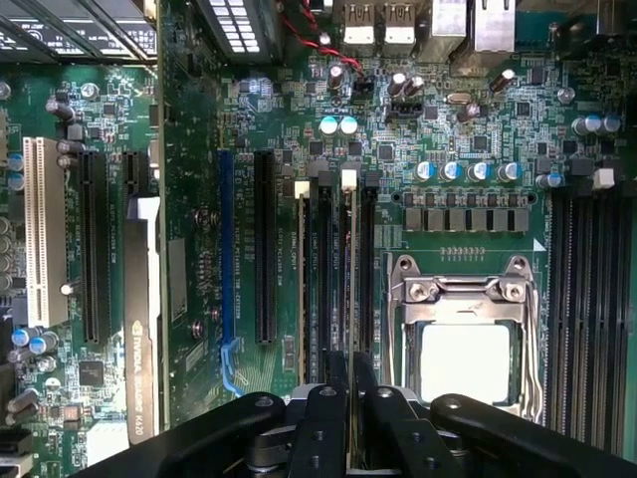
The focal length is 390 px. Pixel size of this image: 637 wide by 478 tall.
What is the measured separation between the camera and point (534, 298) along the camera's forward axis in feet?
0.624

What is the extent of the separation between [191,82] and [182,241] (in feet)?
0.188

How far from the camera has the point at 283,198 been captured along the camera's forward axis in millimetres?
189

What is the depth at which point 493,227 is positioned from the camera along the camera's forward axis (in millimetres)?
184

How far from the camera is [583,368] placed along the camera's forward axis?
7.57 inches

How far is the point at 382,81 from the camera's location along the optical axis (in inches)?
7.33

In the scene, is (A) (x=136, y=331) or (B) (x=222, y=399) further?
(B) (x=222, y=399)

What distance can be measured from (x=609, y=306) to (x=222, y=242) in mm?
193

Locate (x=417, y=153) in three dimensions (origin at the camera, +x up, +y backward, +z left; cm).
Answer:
(4.3, -18.8, -4.8)

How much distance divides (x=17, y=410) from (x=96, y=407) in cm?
3.3

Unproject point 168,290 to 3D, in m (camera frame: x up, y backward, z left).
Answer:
(-0.014, -0.121, 0.046)

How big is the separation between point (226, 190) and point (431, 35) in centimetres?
11.2

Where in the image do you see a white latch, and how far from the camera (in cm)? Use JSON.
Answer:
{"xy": [348, 179], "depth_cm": 16.7}

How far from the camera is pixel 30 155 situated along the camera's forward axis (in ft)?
0.563

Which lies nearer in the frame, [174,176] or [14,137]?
[174,176]

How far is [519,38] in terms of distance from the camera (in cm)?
17.9

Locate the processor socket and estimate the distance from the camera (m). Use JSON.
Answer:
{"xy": [465, 330], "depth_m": 0.186}

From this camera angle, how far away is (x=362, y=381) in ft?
0.400
